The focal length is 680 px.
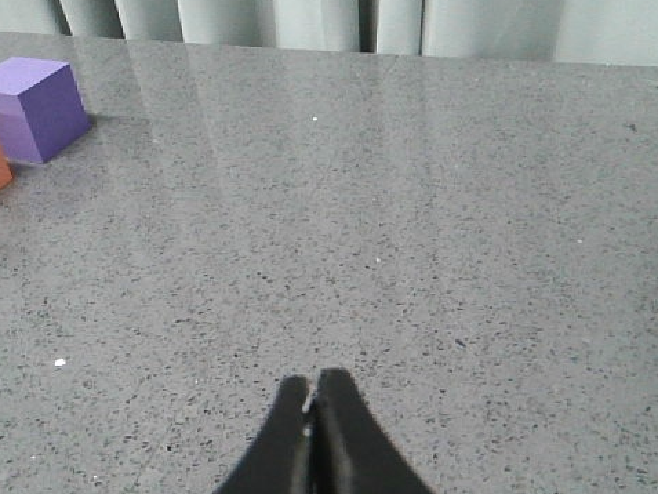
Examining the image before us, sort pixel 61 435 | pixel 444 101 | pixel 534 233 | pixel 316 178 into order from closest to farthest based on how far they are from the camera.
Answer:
1. pixel 61 435
2. pixel 534 233
3. pixel 316 178
4. pixel 444 101

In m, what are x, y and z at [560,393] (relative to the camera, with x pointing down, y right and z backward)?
(0.069, 0.109, -0.325)

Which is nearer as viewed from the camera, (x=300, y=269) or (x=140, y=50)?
(x=300, y=269)

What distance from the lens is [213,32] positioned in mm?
715

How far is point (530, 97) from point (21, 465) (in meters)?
0.448

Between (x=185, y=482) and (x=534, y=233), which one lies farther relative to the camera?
(x=534, y=233)

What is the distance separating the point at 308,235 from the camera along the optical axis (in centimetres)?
43.4

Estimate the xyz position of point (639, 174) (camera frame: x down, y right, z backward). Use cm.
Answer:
(-4.8, 20.6, -46.0)

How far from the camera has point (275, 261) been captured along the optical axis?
1.367ft

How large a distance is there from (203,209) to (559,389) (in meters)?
0.258

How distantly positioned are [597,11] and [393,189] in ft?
0.910

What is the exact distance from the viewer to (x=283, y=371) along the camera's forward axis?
347 mm

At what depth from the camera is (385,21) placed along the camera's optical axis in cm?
63.5

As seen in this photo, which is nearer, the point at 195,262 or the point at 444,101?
the point at 195,262

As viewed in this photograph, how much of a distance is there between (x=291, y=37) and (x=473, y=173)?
0.981 feet

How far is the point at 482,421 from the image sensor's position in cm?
31.5

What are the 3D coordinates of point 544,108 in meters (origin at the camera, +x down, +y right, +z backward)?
(-0.109, 0.169, -0.540)

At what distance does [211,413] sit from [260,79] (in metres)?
0.375

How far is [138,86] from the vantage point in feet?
2.062

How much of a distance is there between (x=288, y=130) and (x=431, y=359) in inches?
10.35

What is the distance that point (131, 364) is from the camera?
358mm

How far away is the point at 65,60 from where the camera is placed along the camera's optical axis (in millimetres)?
691

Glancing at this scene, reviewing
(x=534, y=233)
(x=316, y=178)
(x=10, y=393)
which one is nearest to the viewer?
(x=10, y=393)
